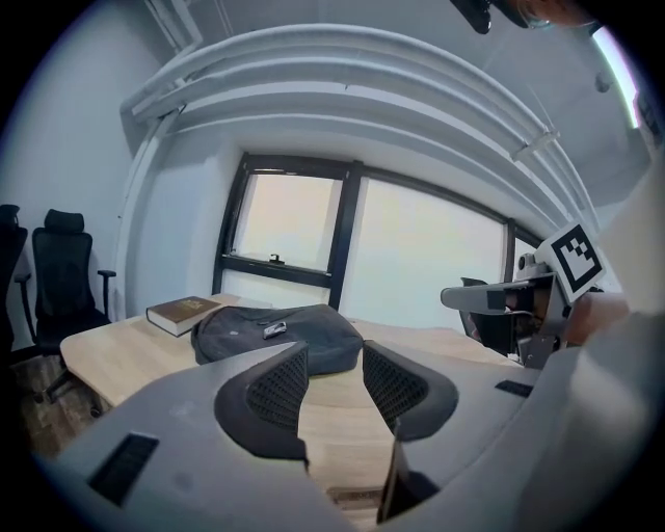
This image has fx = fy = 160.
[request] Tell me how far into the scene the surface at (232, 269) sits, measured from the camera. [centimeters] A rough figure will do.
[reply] 104 cm
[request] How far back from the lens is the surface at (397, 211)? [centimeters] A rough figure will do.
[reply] 109 cm
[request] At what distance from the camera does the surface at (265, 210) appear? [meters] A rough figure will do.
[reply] 1.09 m
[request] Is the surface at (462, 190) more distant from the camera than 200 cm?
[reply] No
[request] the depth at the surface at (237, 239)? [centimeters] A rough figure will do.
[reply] 109 cm
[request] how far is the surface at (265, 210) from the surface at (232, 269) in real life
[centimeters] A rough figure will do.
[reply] 51 cm
